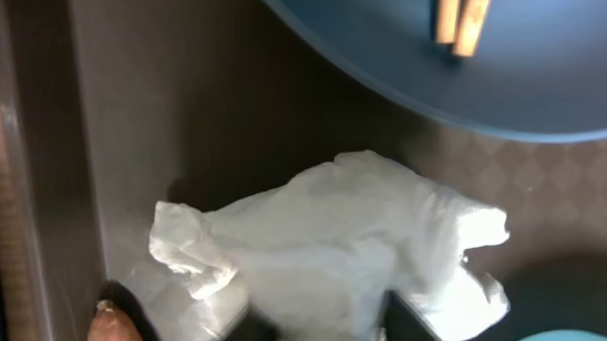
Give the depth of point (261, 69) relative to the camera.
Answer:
About 125 millimetres.
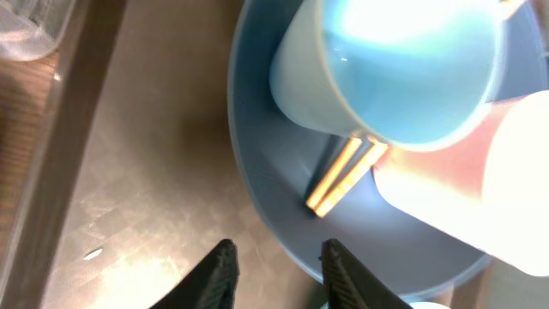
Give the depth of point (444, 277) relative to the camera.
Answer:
About 154 millimetres.
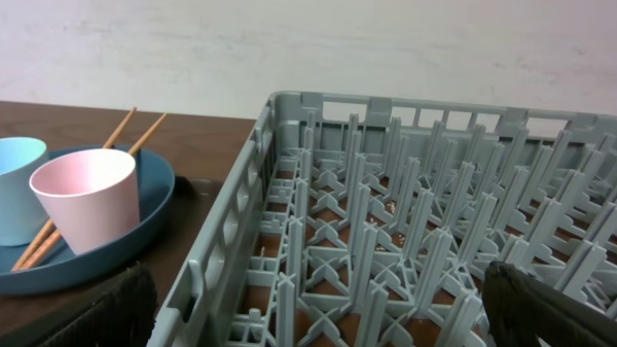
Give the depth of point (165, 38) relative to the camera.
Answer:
About 556 millimetres.
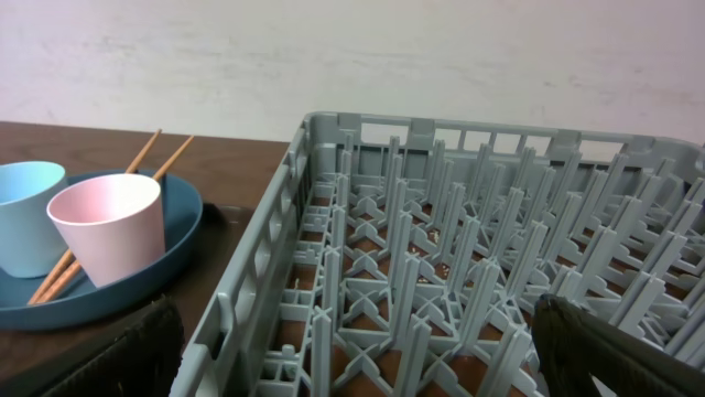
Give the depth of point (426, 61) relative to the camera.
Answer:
About 541 millimetres.
